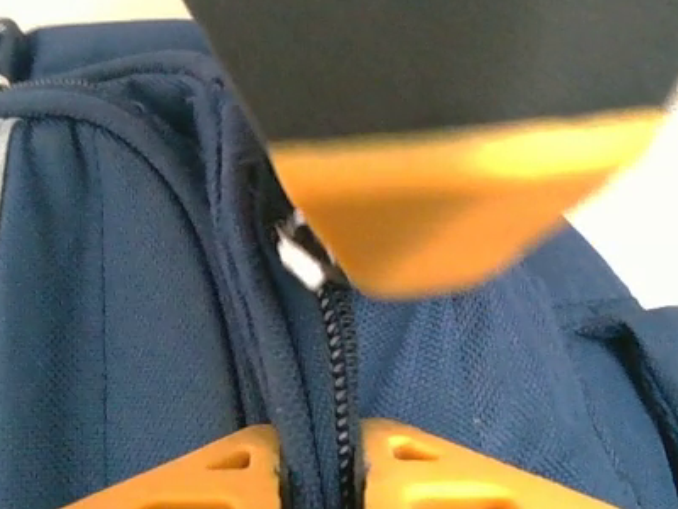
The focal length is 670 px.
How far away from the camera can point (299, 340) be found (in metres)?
0.087

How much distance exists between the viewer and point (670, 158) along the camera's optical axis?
9.66 inches

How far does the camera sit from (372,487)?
0.074 metres

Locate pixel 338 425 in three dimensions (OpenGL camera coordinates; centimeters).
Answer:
(0.0, -2.1, -8.3)

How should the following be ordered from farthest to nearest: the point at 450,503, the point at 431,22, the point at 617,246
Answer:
the point at 617,246
the point at 450,503
the point at 431,22

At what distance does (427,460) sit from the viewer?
0.080 metres

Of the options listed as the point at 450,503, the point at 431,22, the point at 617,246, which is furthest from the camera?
the point at 617,246

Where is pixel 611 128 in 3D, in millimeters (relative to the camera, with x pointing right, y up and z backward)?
(22, 10, -55)

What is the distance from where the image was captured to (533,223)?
0.203 feet

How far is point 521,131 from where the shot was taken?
2.12 inches

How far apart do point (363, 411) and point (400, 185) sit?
48mm

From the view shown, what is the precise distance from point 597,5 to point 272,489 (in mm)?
57

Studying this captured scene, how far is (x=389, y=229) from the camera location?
0.201 ft

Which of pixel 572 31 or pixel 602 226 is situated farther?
pixel 602 226

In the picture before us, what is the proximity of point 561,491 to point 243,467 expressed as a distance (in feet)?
0.120

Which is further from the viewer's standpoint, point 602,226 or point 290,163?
point 602,226

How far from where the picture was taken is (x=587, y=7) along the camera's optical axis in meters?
0.049

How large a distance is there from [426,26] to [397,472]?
50 mm

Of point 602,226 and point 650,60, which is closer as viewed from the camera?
point 650,60

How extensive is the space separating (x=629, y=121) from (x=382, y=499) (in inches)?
1.74

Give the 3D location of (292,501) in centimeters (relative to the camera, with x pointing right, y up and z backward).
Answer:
(-0.6, -2.9, -7.9)

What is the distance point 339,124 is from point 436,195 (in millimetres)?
11

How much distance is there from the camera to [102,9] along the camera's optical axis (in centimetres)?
30.5
